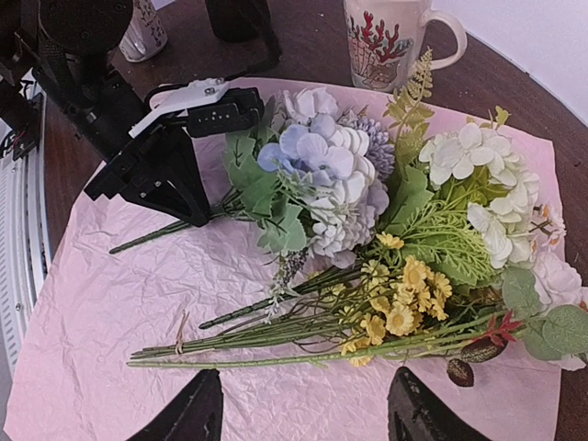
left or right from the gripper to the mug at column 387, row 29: right
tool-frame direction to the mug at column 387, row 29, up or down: up
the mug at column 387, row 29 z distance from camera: 25.2cm
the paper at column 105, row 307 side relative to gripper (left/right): left
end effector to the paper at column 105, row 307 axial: 14.5cm
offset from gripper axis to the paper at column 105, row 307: 19.9cm left / 10.3cm down
